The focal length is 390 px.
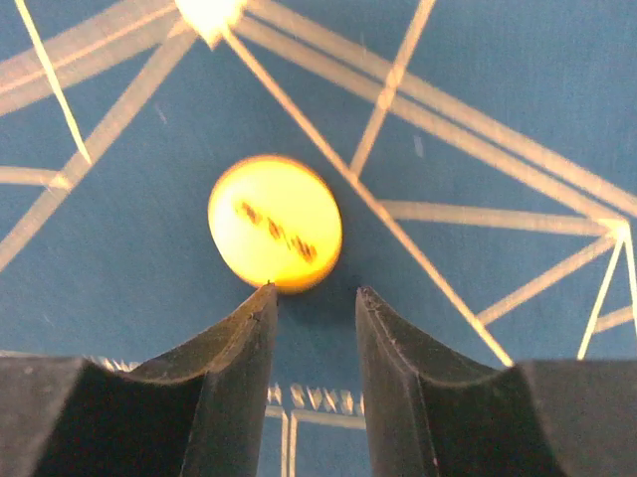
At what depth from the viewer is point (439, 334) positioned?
148 millimetres

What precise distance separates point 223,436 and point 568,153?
0.411 ft

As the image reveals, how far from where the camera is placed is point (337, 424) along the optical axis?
16.9 cm

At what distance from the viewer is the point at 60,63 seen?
0.423 feet

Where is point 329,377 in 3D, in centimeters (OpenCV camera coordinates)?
(0.4, 5.6, 16.1)

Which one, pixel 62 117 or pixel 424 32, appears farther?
pixel 62 117

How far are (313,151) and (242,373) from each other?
0.074 meters

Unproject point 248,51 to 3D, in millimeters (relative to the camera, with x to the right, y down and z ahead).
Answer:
(-22, -60, 121)

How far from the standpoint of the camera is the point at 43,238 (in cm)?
15.3

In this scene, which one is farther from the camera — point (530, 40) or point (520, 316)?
point (520, 316)

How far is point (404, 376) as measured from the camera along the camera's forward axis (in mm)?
71

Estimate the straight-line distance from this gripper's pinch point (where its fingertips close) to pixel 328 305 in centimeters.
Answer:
0.7

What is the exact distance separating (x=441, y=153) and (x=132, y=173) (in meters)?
0.107

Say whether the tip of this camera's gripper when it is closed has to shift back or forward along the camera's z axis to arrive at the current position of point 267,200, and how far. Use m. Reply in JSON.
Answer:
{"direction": "back", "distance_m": 0.019}

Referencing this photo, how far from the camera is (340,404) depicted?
0.542 feet

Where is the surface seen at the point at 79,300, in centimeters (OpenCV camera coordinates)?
(-10.0, 2.4, 16.2)

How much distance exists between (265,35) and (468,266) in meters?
0.102

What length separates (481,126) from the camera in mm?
121

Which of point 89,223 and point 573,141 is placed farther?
point 89,223

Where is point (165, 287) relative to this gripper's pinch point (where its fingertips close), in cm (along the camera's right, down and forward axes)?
(-5.9, -0.2, 0.5)

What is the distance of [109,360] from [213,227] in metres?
0.087

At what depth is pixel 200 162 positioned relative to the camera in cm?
13.5

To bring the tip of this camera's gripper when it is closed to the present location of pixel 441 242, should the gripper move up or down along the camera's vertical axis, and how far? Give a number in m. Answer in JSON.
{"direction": "up", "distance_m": 0.020}

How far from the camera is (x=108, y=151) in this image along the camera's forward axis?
0.138 m

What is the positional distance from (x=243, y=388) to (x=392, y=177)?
0.261ft

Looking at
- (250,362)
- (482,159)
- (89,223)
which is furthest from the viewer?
(89,223)

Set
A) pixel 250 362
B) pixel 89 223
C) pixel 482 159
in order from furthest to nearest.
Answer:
pixel 89 223 > pixel 482 159 > pixel 250 362
